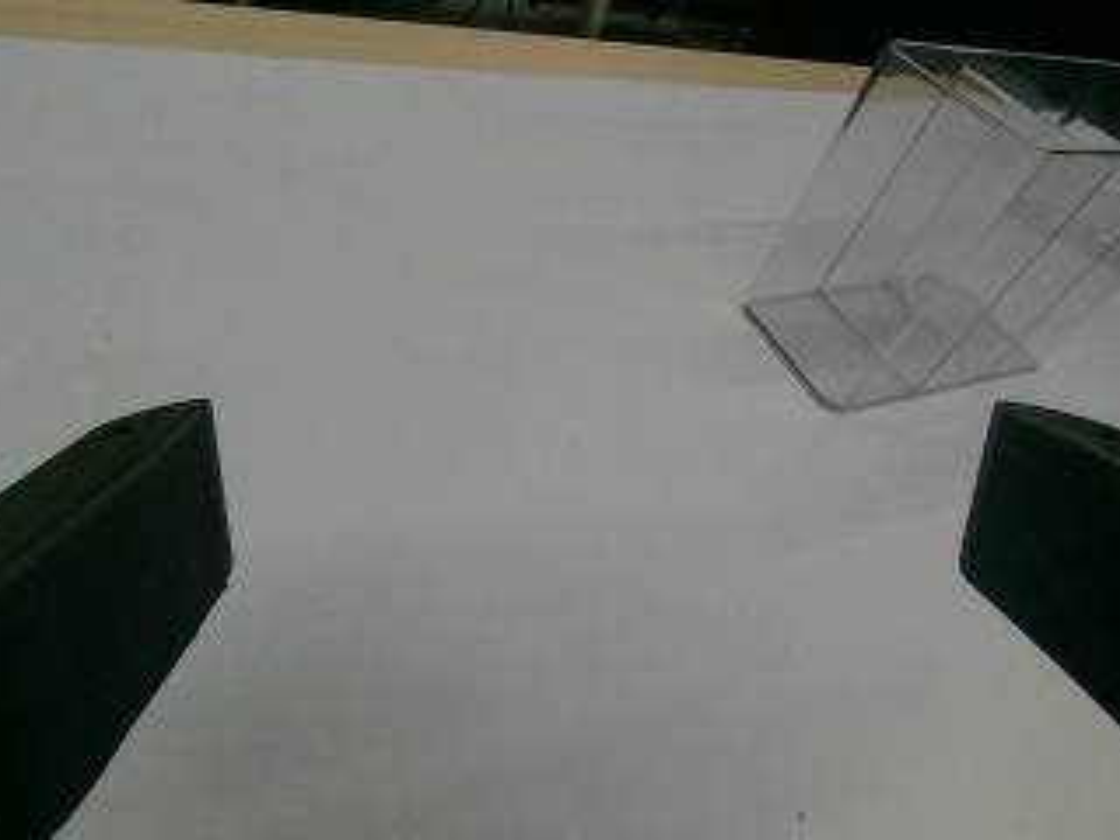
Measured across, the holder comes to 16.0 centimetres.
The range from the camera to the holder is 20.9 centimetres.
